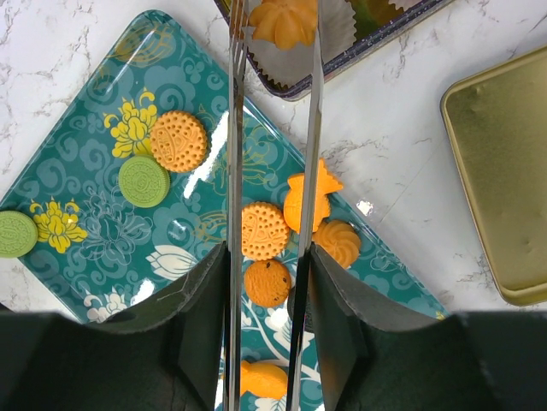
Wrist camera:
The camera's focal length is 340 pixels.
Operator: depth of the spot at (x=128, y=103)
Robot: approx. 27.7 centimeters
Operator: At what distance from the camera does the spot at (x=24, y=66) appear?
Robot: approx. 29.0 centimeters
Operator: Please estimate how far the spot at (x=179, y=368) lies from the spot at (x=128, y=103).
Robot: approx. 26.2 centimeters
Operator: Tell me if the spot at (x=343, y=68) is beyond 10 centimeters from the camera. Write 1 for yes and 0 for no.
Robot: 1
